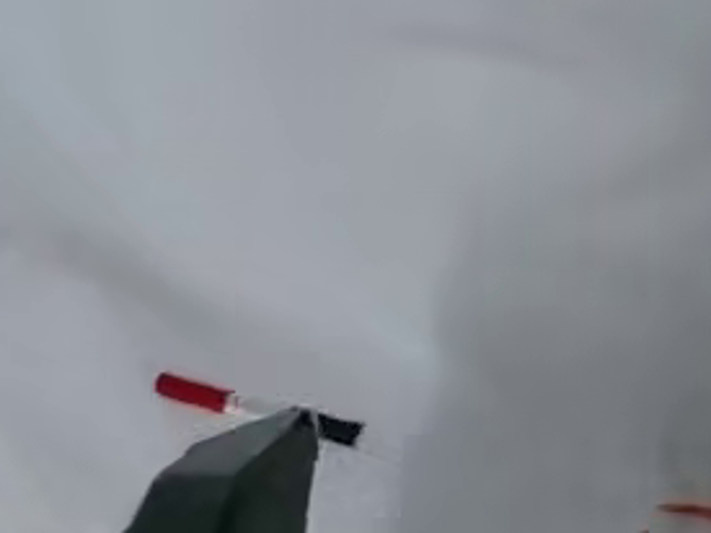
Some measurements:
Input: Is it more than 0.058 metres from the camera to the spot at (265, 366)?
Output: Yep
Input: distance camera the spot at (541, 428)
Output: About 0.105 metres
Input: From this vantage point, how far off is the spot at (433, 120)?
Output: About 0.110 metres
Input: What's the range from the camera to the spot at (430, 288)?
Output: About 0.111 metres
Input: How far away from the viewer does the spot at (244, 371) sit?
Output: About 0.133 metres
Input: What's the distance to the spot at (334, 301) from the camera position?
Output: About 0.121 metres
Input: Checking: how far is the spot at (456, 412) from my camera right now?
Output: About 0.110 metres
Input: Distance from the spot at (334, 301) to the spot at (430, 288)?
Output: About 0.015 metres
